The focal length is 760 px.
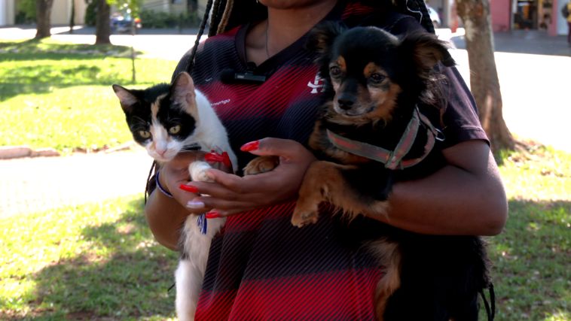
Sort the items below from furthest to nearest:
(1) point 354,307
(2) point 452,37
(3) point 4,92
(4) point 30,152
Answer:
(2) point 452,37
(3) point 4,92
(4) point 30,152
(1) point 354,307

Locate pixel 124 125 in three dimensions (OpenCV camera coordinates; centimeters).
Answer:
(-263, -58, 1240)

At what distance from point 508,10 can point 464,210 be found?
3846cm

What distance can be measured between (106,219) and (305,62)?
578 cm

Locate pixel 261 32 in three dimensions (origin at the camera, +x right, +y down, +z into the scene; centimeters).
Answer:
(-9, -49, 292)

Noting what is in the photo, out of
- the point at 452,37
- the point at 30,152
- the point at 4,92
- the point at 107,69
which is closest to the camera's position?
the point at 30,152

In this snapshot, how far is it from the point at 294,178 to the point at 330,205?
24 cm

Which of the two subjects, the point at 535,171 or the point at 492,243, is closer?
the point at 492,243

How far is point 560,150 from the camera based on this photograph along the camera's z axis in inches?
416

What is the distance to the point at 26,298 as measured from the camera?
5.97 metres

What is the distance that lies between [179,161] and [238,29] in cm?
65

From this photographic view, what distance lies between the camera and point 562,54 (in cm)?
2652

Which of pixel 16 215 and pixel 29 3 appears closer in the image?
pixel 16 215

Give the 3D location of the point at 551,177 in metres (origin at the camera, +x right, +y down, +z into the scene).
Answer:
(3.27, 0.20, 9.34)

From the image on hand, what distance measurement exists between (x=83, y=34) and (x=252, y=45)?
119 ft

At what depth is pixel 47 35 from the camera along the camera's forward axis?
101ft

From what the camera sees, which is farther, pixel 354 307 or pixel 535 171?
pixel 535 171

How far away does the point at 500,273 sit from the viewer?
6.30m

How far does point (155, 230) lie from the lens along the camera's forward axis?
2.90 meters

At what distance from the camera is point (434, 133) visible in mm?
2277

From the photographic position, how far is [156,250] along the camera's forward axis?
7070mm

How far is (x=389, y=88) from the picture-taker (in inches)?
97.0

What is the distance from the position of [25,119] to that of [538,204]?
8.24 meters
